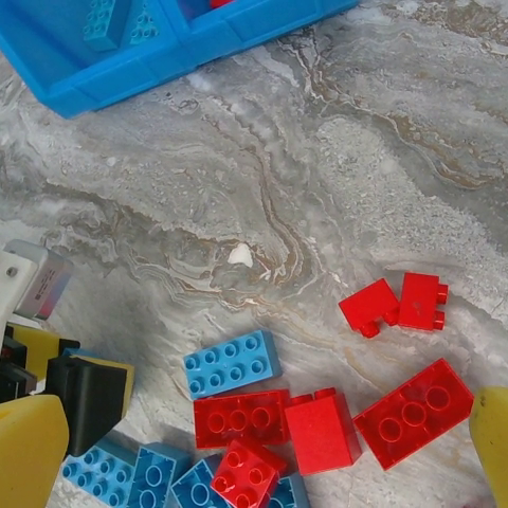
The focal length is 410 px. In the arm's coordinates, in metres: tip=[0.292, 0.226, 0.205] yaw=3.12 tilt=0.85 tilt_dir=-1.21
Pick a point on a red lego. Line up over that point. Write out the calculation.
Red lego: at (430, 402)
Spot straight below the gripper: (380, 399)
Gap right in the image ≈ 0.027 m
Gap up in the image ≈ -0.002 m
Image right, in the arm's axes = (cos(yaw), sin(yaw)) = (cos(3.12), sin(3.12)) = (-1.000, 0.022)
Image up, in the arm's axes = (-sin(yaw), cos(yaw)) = (-0.022, -1.000)
Move = gap right * image right + gap up * image up = 0.027 * (-1.000, 0.022) + (-0.002) * (-0.022, -1.000) = (-0.027, 0.003) m
New position = tip + move = (0.292, 0.226) + (-0.027, 0.003) = (0.265, 0.229) m
Length of the move = sqrt((-0.027)^2 + 0.003^2) = 0.027 m
Lined up before the move (within 0.02 m)? 0.027 >= 0.02, so no
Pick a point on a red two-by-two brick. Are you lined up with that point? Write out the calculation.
Red two-by-two brick: at (249, 415)
Spot straight below the gripper: (380, 399)
Gap right in the image ≈ -0.085 m
Gap up in the image ≈ -0.008 m
Image right, in the arm's axes = (cos(yaw), sin(yaw)) = (cos(3.12), sin(3.12)) = (-1.000, 0.022)
Image up, in the arm's axes = (-sin(yaw), cos(yaw)) = (-0.022, -1.000)
Move = gap right * image right + gap up * image up = -0.085 * (-1.000, 0.022) + (-0.008) * (-0.022, -1.000) = (0.085, 0.006) m
New position = tip + move = (0.292, 0.226) + (0.085, 0.006) = (0.377, 0.232) m
Length of the move = sqrt(0.085^2 + 0.006^2) = 0.085 m
Lined up (within 0.02 m)? 0.085 >= 0.02, so no
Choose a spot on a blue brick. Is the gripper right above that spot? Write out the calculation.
Blue brick: at (239, 362)
Spot straight below the gripper: (380, 399)
Gap right in the image ≈ -0.091 m
Gap up in the image ≈ 0.025 m
Image right, in the arm's axes = (cos(yaw), sin(yaw)) = (cos(3.12), sin(3.12)) = (-1.000, 0.022)
Image up, in the arm's axes = (-sin(yaw), cos(yaw)) = (-0.022, -1.000)
Move = gap right * image right + gap up * image up = -0.091 * (-1.000, 0.022) + 0.025 * (-0.022, -1.000) = (0.090, -0.027) m
New position = tip + move = (0.292, 0.226) + (0.090, -0.027) = (0.382, 0.199) m
Length of the move = sqrt(0.090^2 + (-0.027)^2) = 0.094 m
Lined up (within 0.02 m)? 0.094 >= 0.02, so no
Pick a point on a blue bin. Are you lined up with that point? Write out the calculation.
Blue bin: at (174, 41)
Spot straight below the gripper: (380, 399)
Gap right in the image ≈ -0.126 m
Gap up in the image ≈ 0.274 m
Image right, in the arm's axes = (cos(yaw), sin(yaw)) = (cos(3.12), sin(3.12)) = (-1.000, 0.022)
Image up, in the arm's axes = (-sin(yaw), cos(yaw)) = (-0.022, -1.000)
Move = gap right * image right + gap up * image up = -0.126 * (-1.000, 0.022) + 0.274 * (-0.022, -1.000) = (0.120, -0.277) m
New position = tip + move = (0.292, 0.226) + (0.120, -0.277) = (0.412, -0.051) m
Length of the move = sqrt(0.120^2 + (-0.277)^2) = 0.302 m
Lined up (within 0.02 m)? 0.302 >= 0.02, so no
